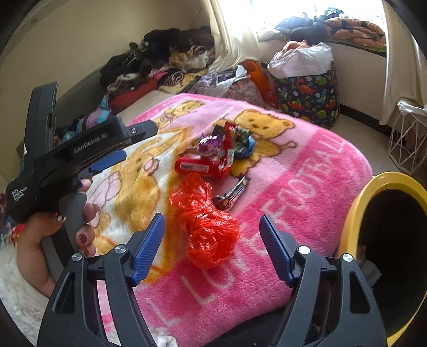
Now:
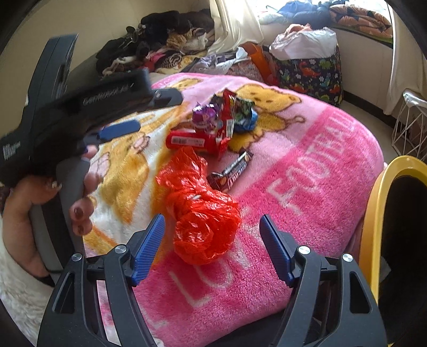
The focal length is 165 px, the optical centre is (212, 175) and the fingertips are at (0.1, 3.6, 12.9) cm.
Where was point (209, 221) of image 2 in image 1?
[215, 235]
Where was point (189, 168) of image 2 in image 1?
[197, 191]
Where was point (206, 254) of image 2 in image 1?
[213, 259]
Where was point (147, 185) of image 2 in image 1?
[159, 205]
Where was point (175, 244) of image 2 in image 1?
[188, 253]
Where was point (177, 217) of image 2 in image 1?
[189, 232]
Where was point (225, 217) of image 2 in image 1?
[227, 231]
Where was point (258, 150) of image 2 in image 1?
[255, 174]
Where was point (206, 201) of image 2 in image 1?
[212, 219]
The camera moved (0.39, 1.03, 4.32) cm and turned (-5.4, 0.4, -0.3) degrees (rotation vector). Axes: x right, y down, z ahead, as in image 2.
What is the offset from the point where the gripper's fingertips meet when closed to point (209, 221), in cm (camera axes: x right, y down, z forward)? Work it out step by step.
Match in image 1: (215, 235)
Lens distortion: small
With the camera's turn undone = (215, 235) rotated by (5.4, -0.4, 0.3) degrees = (214, 218)
Disparity in x = 214 - 209 = 5 px, too small to triangulate
Depth ≈ 12.7 cm
Right of the camera ≈ -0.3 cm
Down from the camera ≈ 3.7 cm
Offset = (right, down, depth) - fingertips = (-0.3, 3.7, 12.7) - (0.1, 3.6, 12.9) = (-0.4, 0.1, -0.2) cm
Between the fingers? yes
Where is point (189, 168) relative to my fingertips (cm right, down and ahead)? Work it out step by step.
Match in image 1: (197, 191)
Lens distortion: small
With the camera's turn undone = (197, 191) rotated by (5.4, -0.4, 0.3) degrees = (196, 175)
Disparity in x = 196 - 189 = 7 px, too small to triangulate
Depth ≈ 19.5 cm
Right of the camera = (x - centre x) × depth / focal length = (189 - 212) × 19.5 / 165 = -2.7 cm
Down from the camera = (y - centre y) × depth / focal length = (168 - 175) × 19.5 / 165 = -0.8 cm
Offset = (right, down, depth) - fingertips = (-2.7, -0.8, 19.5) - (0.1, 3.6, 12.9) = (-2.8, -4.4, 6.6) cm
Between the fingers? no
